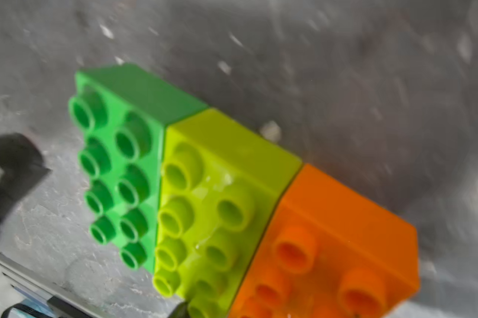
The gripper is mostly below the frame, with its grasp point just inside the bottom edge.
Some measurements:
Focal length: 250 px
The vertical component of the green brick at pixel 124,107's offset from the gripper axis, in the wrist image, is 2.9 inches up.
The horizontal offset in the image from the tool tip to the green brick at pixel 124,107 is 1.5 inches to the left.
